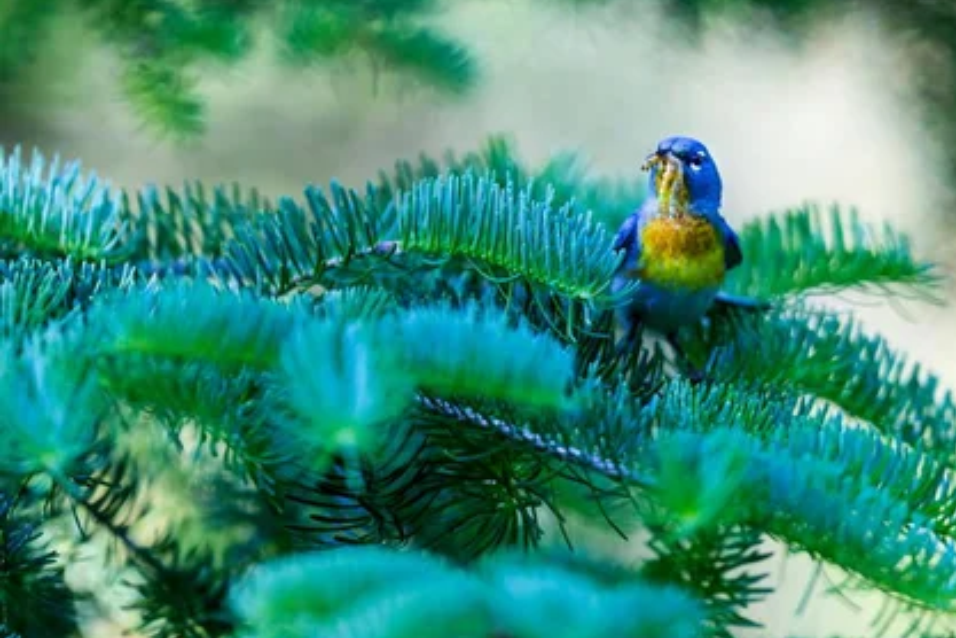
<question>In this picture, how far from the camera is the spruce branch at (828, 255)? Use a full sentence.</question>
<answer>Measured from the camera, the spruce branch at (828, 255) is 76.7 cm away.</answer>
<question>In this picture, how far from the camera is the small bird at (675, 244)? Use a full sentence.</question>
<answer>Measured from the camera, the small bird at (675, 244) is 77.0 cm away.</answer>
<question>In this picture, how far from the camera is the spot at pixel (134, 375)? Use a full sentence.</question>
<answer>Measured from the camera, the spot at pixel (134, 375) is 57.3 cm away.</answer>
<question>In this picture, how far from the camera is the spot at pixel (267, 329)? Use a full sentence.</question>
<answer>Measured from the camera, the spot at pixel (267, 329) is 58.1 cm away.</answer>
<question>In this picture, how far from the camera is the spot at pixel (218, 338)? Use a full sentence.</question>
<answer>Measured from the camera, the spot at pixel (218, 338) is 57.4 cm away.</answer>
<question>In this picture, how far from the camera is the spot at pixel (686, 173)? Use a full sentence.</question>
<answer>Measured from the camera, the spot at pixel (686, 173) is 79.7 cm away.</answer>
